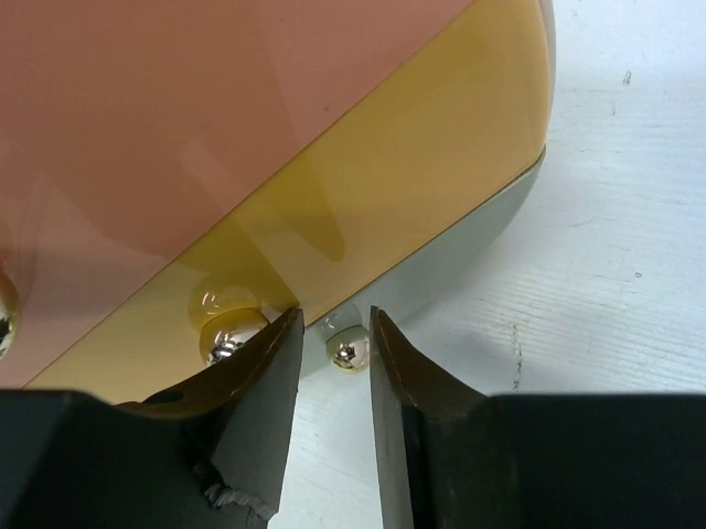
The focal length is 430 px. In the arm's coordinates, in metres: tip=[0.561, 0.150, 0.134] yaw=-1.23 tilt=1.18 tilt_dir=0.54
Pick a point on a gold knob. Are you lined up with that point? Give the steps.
Gold knob: at (226, 337)
Where the gripper would land if lowered straight down: (426, 343)
Error right in the image ≈ -0.018 m
Error up in the image ≈ -0.009 m
Image right, in the arm's axes = (cos(yaw), sin(yaw)) = (cos(-1.23), sin(-1.23)) = (0.334, -0.942)
Image up, in the arm's axes = (-sin(yaw), cos(yaw)) = (0.942, 0.334)
Move = error right × image right + error up × image up = -0.018 × (0.334, -0.942) + (-0.009) × (0.942, 0.334) = (-0.014, 0.014) m
New position = tip + move = (0.561, 0.150) + (-0.014, 0.014) = (0.547, 0.164) m
Distance to move = √((-0.014)² + 0.014²) = 0.01980 m
Lined up (within 0.02 m)? 0.01980 < 0.02, so yes
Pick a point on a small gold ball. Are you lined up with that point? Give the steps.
Small gold ball: at (345, 352)
Where the gripper would land if lowered straight down: (426, 343)
Error right in the image ≈ -0.019 m
Error up in the image ≈ -0.008 m
Image right, in the arm's axes = (cos(yaw), sin(yaw)) = (cos(-1.23), sin(-1.23)) = (0.334, -0.942)
Image up, in the arm's axes = (-sin(yaw), cos(yaw)) = (0.942, 0.334)
Move = error right × image right + error up × image up = -0.019 × (0.334, -0.942) + (-0.008) × (0.942, 0.334) = (-0.014, 0.015) m
New position = tip + move = (0.561, 0.150) + (-0.014, 0.015) = (0.547, 0.165) m
Distance to move = √((-0.014)² + 0.015²) = 0.021 m
Lined up (within 0.02 m)? 0.021 ≥ 0.02, so no
